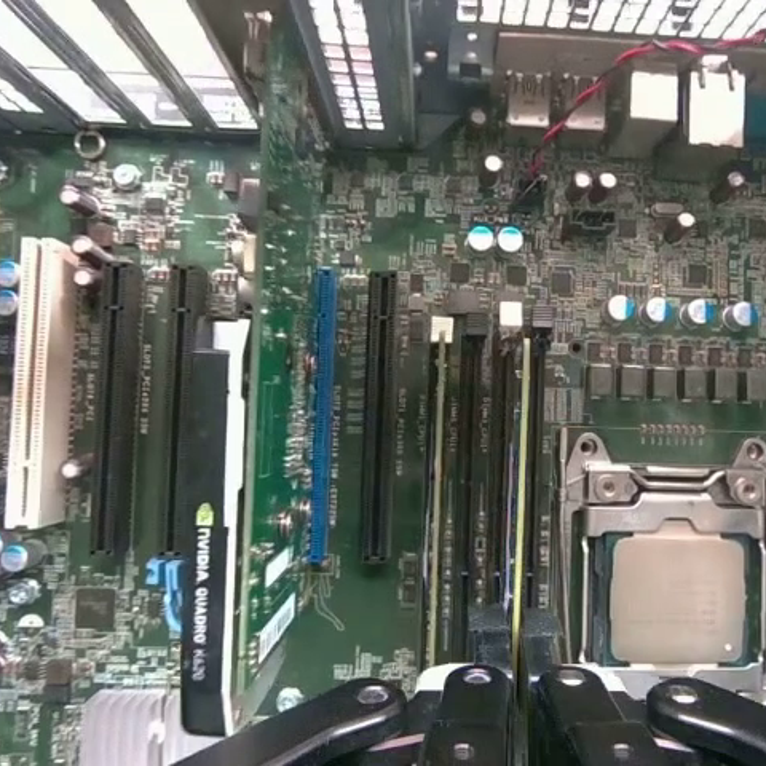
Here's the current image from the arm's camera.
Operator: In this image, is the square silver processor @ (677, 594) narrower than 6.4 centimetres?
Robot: Yes
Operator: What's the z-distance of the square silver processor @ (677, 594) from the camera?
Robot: The depth is 19.9 centimetres.
